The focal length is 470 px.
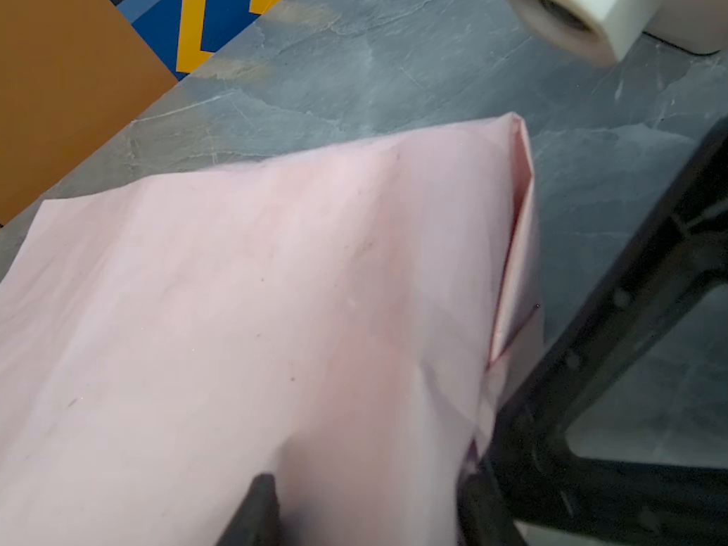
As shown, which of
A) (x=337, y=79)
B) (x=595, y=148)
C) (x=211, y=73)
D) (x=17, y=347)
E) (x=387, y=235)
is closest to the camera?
(x=387, y=235)

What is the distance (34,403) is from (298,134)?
0.648 ft

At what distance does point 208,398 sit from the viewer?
0.117 meters

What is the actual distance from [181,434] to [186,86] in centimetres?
35.9

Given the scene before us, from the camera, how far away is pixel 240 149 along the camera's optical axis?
0.313 m

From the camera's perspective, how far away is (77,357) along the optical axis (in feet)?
0.484

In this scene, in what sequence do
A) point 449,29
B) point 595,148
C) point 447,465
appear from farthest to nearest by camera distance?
point 449,29 → point 595,148 → point 447,465

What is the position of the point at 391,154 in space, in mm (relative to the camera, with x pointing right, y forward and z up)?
(7, 122, 29)

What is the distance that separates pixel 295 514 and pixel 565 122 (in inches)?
7.39

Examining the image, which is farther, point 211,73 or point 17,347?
point 211,73

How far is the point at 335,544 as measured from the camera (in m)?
0.085

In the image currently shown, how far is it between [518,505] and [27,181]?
0.473 m

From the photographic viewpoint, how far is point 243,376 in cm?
11.5

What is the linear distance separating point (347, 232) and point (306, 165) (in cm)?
3.1

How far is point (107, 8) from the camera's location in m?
0.368

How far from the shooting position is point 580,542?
5.43 inches

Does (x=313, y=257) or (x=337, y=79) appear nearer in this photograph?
(x=313, y=257)

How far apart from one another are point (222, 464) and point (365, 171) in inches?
2.87

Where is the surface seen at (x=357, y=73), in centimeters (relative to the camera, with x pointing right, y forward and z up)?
(-0.4, 29.8, 12.1)

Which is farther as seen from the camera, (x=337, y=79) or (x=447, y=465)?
(x=337, y=79)

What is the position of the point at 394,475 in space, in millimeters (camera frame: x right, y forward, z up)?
(5, 84, -32)

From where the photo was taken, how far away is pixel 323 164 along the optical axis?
134 mm

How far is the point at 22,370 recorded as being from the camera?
0.158 metres
